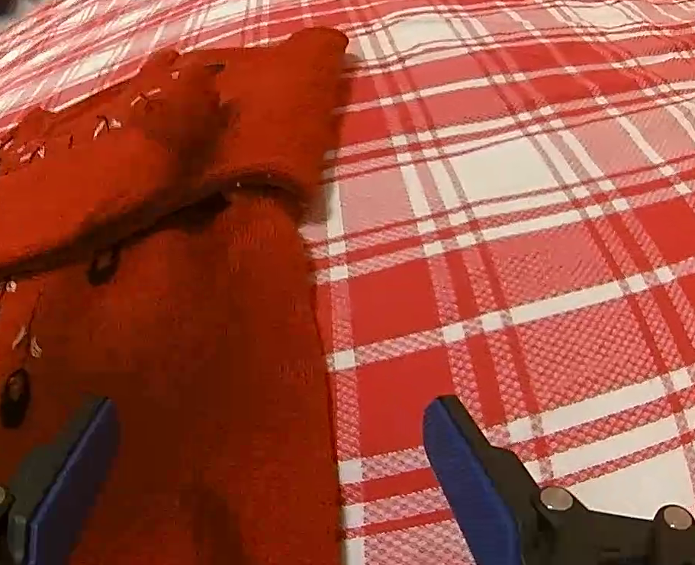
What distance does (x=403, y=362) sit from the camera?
15.5cm

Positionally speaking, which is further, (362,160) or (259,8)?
(259,8)

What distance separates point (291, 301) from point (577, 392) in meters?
0.105

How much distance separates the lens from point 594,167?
0.640 ft

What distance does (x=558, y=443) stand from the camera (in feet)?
0.405

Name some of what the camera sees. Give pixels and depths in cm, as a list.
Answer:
- red-and-white checked bed (571, 208): 18.3 cm
- red knitted sweater (189, 322): 17.5 cm

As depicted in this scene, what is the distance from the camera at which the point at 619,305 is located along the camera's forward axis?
14.7 centimetres

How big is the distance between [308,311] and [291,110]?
0.405 ft

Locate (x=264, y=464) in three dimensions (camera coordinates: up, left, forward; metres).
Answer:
(-0.056, 0.024, 0.134)

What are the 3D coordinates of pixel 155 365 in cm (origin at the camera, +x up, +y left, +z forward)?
(-3.2, 7.2, 16.6)

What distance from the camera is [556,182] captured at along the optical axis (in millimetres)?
195

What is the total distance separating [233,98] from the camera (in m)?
0.269

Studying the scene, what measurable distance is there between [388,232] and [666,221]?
12.4cm

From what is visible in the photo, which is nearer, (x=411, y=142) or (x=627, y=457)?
(x=627, y=457)

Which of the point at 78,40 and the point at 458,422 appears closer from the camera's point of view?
the point at 458,422

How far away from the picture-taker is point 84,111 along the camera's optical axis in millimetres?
335

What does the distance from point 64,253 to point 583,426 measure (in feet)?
0.810

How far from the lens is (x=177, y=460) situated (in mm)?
140
